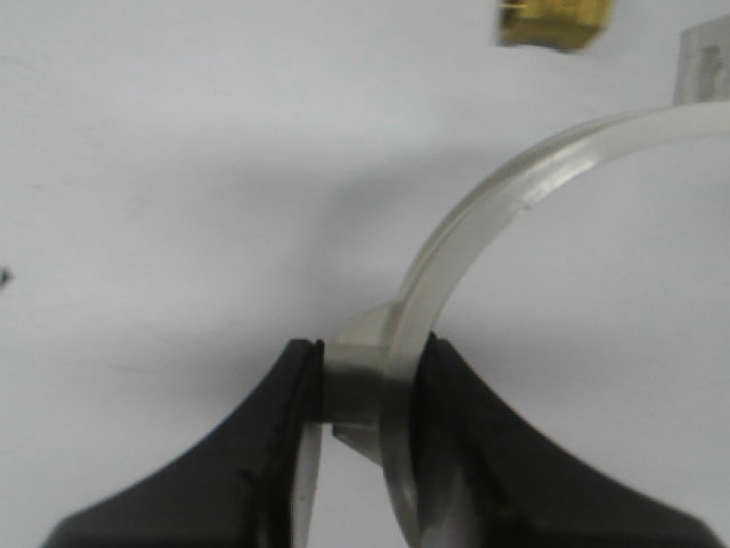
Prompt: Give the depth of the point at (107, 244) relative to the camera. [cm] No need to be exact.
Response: 21 centimeters

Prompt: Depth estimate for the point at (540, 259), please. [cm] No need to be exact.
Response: 23 centimeters

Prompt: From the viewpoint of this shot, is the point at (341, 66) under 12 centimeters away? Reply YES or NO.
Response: NO

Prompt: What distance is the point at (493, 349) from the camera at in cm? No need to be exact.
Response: 23 centimeters

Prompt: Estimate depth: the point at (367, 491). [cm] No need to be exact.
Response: 23 centimeters

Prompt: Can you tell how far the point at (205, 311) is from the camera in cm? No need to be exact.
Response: 21 centimeters

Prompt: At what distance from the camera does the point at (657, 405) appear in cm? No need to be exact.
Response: 24 centimeters

